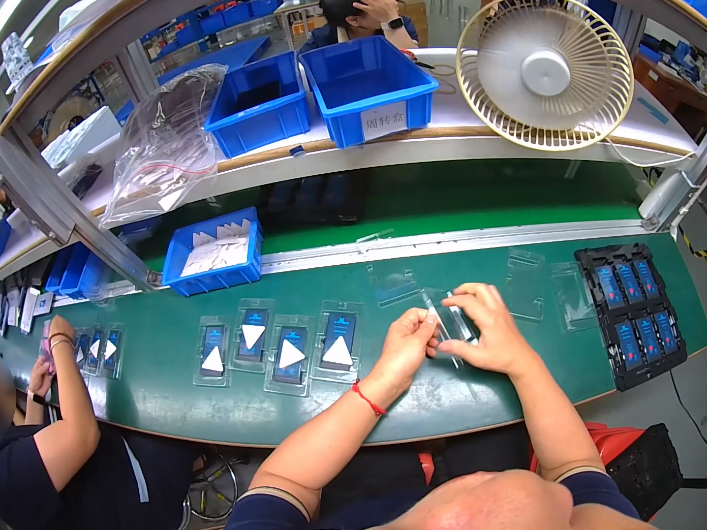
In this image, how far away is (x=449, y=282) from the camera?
48.7 centimetres

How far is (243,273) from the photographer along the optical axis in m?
0.514

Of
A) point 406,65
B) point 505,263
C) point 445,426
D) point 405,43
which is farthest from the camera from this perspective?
point 405,43

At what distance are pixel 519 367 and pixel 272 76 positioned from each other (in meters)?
0.573

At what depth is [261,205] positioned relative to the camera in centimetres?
62.3

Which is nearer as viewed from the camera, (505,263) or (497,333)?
(497,333)

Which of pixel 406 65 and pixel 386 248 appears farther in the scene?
pixel 386 248

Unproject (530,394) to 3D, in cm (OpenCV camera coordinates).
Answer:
(22.1, 16.5, 32.7)

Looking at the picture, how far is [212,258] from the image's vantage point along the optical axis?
1.805 feet

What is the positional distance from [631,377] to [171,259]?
33.50 inches

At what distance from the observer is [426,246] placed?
1.759 feet

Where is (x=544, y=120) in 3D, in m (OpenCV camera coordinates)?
(0.235, -0.189, 0.312)

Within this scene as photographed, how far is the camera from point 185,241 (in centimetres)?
57.9

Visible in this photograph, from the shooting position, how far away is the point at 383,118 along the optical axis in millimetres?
326

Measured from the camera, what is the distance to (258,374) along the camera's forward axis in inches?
18.03

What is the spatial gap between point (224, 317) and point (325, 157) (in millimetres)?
324

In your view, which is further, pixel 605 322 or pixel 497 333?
pixel 605 322

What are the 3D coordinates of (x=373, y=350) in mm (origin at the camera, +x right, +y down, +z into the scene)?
(29, 127, 455)

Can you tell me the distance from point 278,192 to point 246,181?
0.212m

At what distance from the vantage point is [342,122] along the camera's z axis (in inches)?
12.45

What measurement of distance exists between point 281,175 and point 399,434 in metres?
0.388

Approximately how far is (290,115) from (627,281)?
627mm

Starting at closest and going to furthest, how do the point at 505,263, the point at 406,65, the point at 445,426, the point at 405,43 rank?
the point at 406,65, the point at 445,426, the point at 505,263, the point at 405,43
